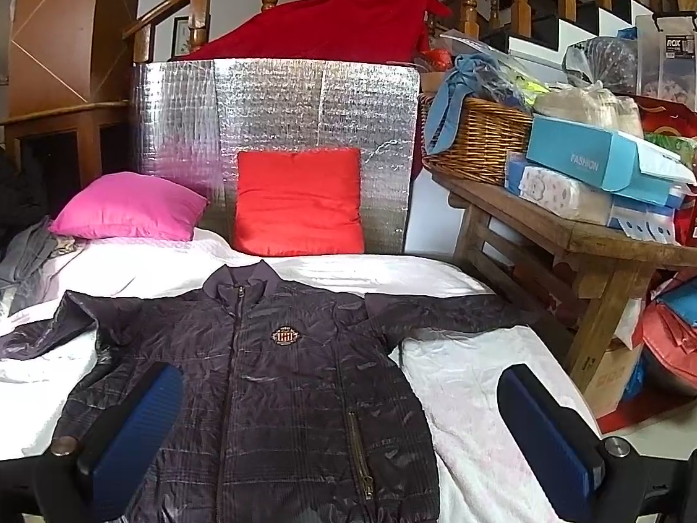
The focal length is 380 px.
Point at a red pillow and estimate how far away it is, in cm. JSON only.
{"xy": [296, 200], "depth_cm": 118.6}
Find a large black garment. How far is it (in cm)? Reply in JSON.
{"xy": [292, 476], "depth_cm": 37.0}
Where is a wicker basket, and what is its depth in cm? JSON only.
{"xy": [491, 130], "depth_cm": 87.6}
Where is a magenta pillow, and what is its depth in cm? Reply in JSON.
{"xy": [120, 205], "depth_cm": 83.1}
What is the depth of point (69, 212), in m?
0.803
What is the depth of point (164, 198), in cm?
89.8
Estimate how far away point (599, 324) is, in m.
0.717
